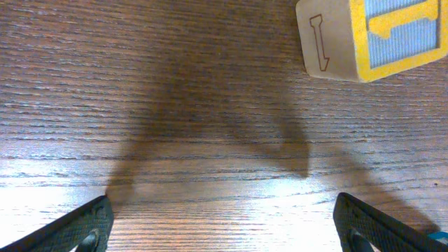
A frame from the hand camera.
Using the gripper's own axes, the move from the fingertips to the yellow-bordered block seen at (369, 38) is 1.6 in to the right, 2.6 in up and 0.1 in back.
